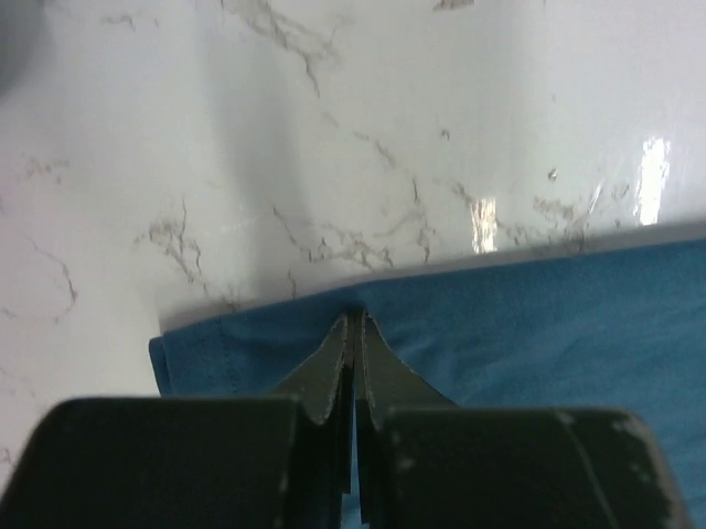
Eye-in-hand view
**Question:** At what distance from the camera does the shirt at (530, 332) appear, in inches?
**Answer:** About 6.1 in from the camera.

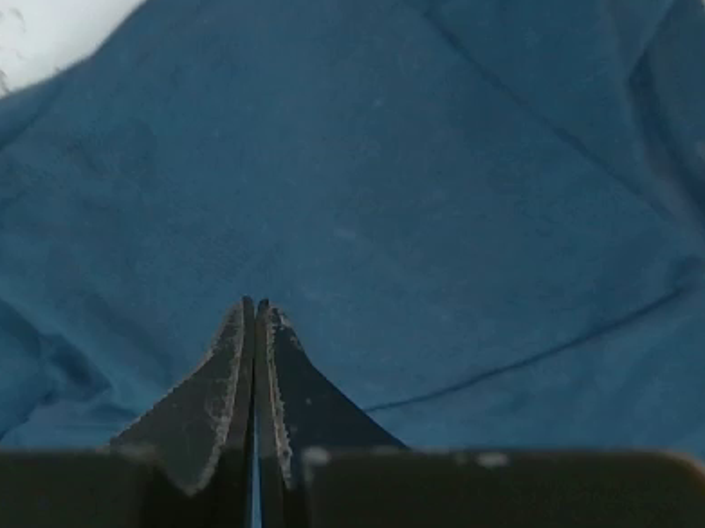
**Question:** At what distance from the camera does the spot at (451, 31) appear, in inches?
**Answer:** About 9.4 in from the camera.

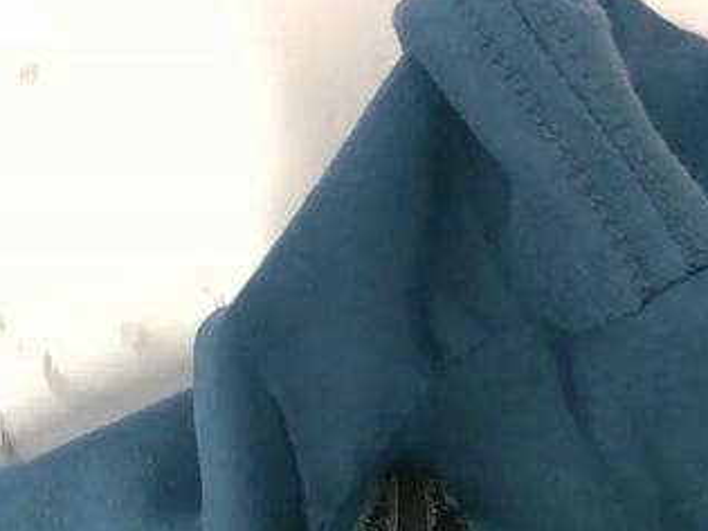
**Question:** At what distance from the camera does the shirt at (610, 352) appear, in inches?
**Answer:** About 5.0 in from the camera.

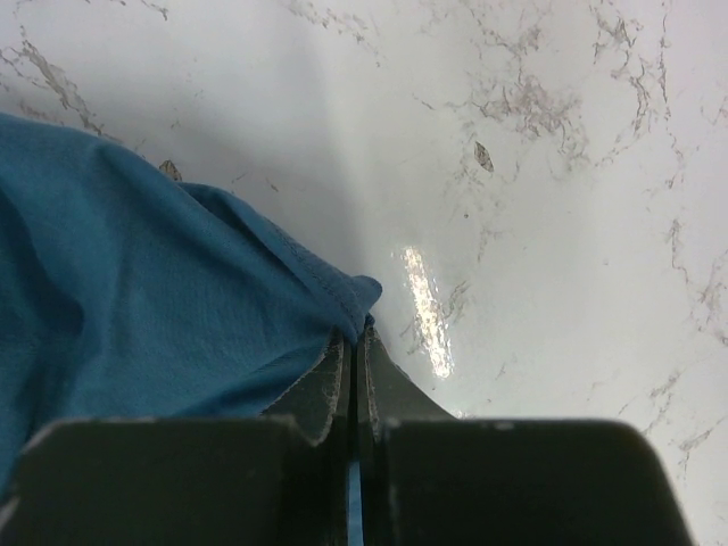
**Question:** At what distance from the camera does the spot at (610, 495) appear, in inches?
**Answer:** About 1.2 in from the camera.

